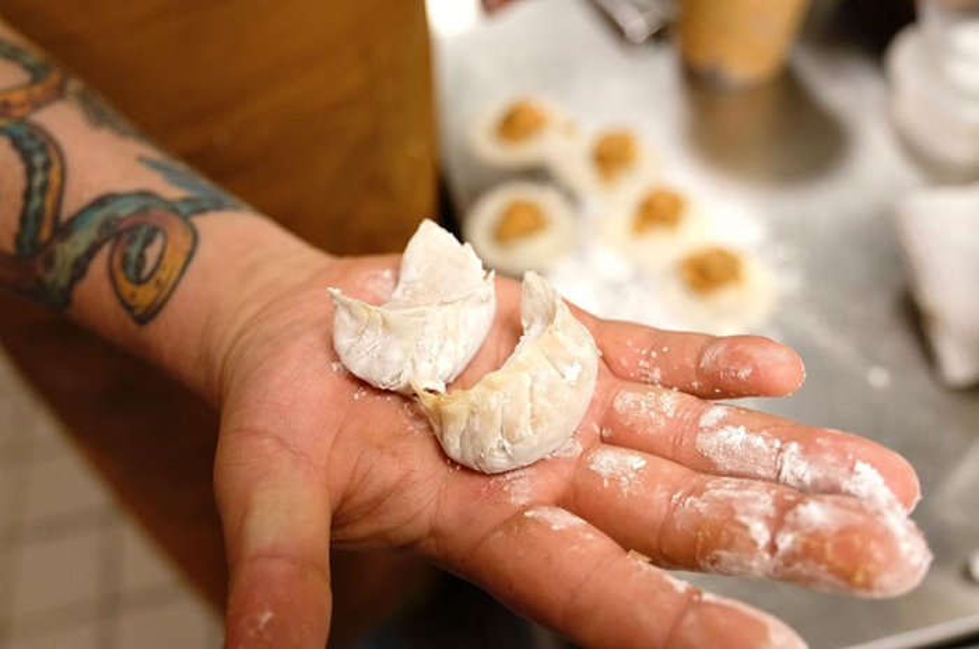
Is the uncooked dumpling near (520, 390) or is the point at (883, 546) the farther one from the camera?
My answer is the uncooked dumpling near (520, 390).
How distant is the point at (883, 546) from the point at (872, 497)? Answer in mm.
Estimated: 19 millimeters.
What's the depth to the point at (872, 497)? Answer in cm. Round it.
It's about 27 centimeters away.
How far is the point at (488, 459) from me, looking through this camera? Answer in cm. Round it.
The camera is 30 centimeters from the point at (488, 459).
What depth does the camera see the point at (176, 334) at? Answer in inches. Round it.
Somewhere near 14 inches.
